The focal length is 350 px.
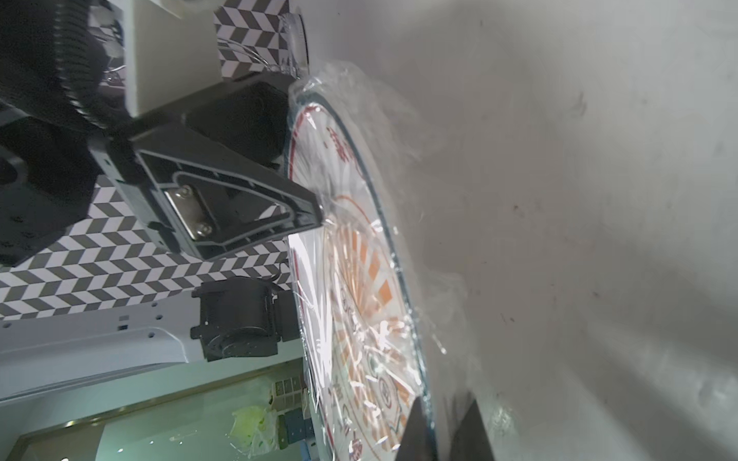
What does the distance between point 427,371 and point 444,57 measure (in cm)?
10.1

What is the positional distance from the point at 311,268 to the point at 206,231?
57 millimetres

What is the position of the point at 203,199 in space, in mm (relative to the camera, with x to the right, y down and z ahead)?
(-81, -15, 183)

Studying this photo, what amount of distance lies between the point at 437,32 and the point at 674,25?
0.08 meters

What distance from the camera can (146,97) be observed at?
175 millimetres

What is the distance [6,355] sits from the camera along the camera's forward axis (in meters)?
0.37

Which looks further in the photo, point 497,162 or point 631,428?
point 497,162

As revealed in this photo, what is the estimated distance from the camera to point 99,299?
1.640 ft

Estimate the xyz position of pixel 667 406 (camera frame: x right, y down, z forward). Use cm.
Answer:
(6.5, 3.6, 7.1)

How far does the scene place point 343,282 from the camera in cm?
16.5

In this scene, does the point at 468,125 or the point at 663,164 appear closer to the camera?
the point at 663,164

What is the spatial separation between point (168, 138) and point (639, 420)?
0.633 ft

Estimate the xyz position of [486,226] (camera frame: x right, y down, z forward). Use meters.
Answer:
(0.041, -0.002, 0.115)

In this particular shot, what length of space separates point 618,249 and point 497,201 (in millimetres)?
39

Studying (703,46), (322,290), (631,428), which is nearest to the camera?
(703,46)

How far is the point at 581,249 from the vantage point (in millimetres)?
82

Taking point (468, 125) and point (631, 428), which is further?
point (468, 125)

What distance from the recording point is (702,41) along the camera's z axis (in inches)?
2.06

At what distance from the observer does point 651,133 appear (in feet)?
0.20

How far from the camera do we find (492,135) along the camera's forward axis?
0.342 ft

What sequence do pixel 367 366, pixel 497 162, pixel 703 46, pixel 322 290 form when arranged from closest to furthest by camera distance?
pixel 703 46 → pixel 497 162 → pixel 367 366 → pixel 322 290

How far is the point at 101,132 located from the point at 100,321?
0.30 meters

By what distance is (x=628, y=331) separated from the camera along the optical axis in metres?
0.07
